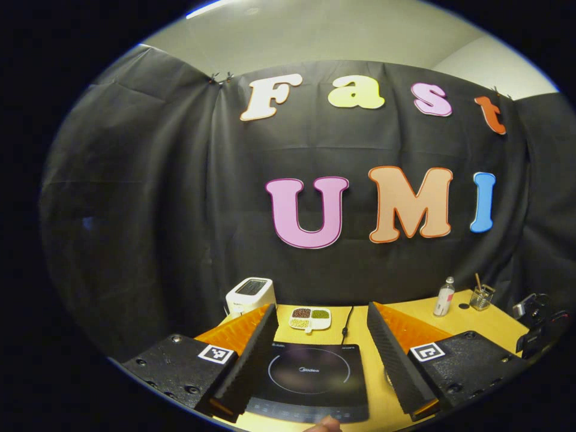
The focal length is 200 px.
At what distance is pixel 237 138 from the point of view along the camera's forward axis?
2.386 ft

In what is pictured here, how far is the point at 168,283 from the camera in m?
0.60

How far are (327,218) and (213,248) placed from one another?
1.687 ft

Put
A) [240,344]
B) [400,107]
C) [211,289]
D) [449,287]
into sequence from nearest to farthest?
[240,344], [449,287], [400,107], [211,289]

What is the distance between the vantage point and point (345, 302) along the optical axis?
0.69 meters

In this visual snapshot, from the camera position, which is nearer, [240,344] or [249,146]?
[240,344]

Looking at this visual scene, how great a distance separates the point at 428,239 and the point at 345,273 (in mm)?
353

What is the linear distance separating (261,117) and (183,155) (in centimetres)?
36.6

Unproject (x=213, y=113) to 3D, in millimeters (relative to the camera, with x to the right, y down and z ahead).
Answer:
(-394, -567, 777)

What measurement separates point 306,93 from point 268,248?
28.63 inches

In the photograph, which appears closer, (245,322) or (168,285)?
(245,322)

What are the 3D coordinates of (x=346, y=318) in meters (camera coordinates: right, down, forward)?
(0.198, 0.432, 0.586)

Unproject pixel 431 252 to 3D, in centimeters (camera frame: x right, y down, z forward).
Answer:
(53.5, 15.9, 56.6)

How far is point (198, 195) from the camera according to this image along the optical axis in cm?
75.8

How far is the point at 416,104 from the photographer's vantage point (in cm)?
50.8

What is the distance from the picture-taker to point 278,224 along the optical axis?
2.299 feet

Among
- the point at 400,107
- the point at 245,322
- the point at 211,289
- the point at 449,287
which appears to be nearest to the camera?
the point at 245,322

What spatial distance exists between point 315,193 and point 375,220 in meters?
0.24

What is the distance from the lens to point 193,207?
73.4 cm

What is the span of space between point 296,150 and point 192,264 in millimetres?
663

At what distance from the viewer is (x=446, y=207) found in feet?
1.72

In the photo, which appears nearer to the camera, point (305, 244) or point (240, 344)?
point (240, 344)

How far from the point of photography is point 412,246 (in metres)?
0.58
